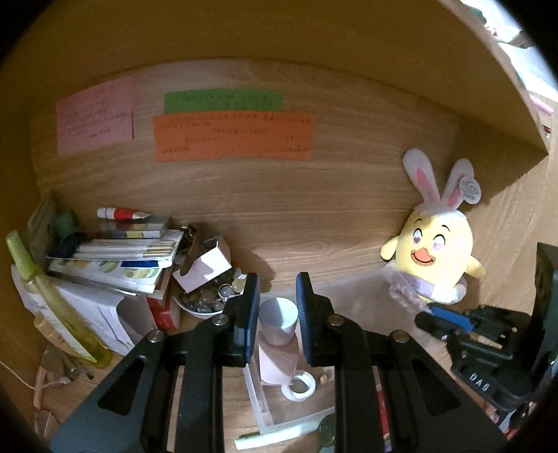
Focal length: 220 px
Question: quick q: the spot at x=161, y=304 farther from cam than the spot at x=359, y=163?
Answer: No.

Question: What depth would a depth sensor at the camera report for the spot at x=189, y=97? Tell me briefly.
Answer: The spot at x=189, y=97 lies at roughly 206 mm from the camera.

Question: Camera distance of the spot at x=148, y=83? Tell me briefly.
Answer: From the lens, the spot at x=148, y=83 is about 180 mm away.

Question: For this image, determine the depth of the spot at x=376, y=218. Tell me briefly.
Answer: The distance between the lens and the spot at x=376, y=218 is 366 mm.

